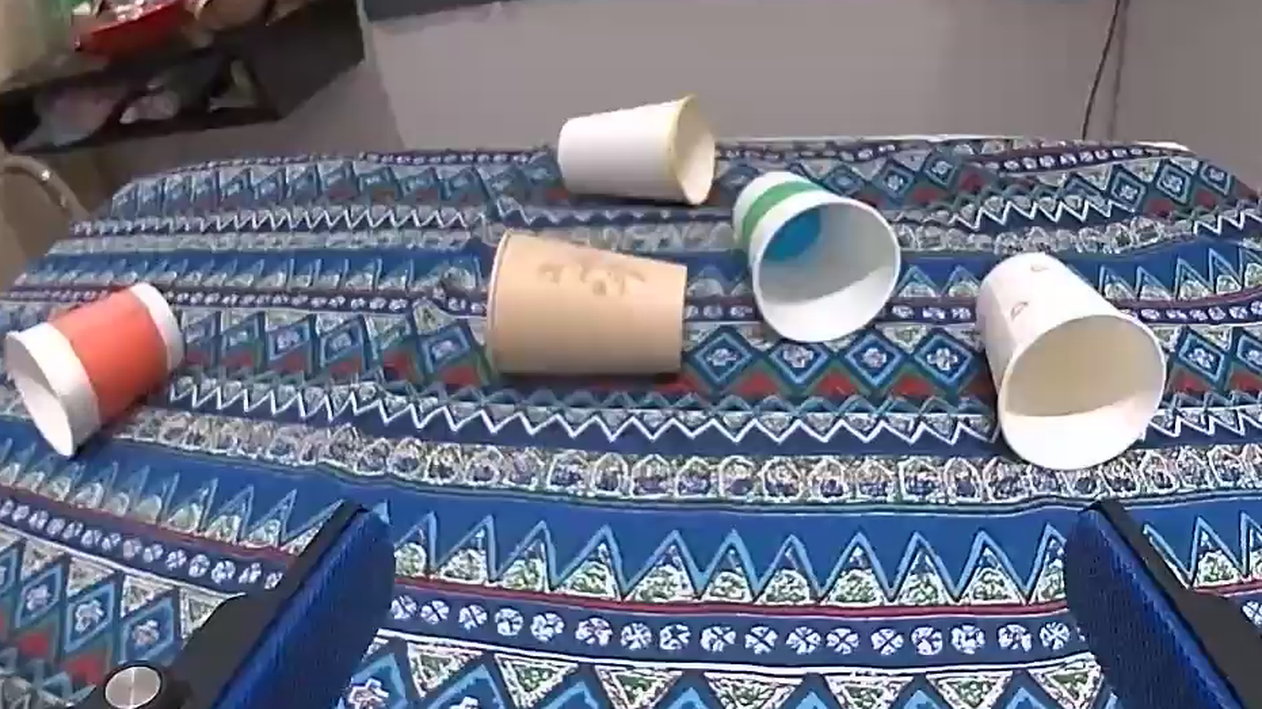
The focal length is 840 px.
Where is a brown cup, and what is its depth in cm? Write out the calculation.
Location: (584, 307)
Edge pixels: (486, 300), (684, 326)
Size in the image = sqrt((684 - 486)**2 + (326 - 300)**2) = 200 px
Actual size ~ 9.0 cm
Distance from the camera = focal length * actual size / size in the image = 840 * 9.0 / 200 = 37.8 cm
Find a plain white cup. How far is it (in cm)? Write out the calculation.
Location: (637, 149)
Edge pixels: (556, 151), (716, 151)
Size in the image = 716 - 556 = 160 px
Actual size ~ 11.0 cm
Distance from the camera = focal length * actual size / size in the image = 840 * 11.0 / 160 = 57.8 cm
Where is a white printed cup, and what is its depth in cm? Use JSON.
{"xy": [1070, 359], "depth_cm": 34.2}
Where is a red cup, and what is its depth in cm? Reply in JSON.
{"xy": [92, 359], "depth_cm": 33.7}
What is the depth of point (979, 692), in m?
0.242
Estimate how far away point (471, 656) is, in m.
0.261
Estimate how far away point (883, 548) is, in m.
0.301
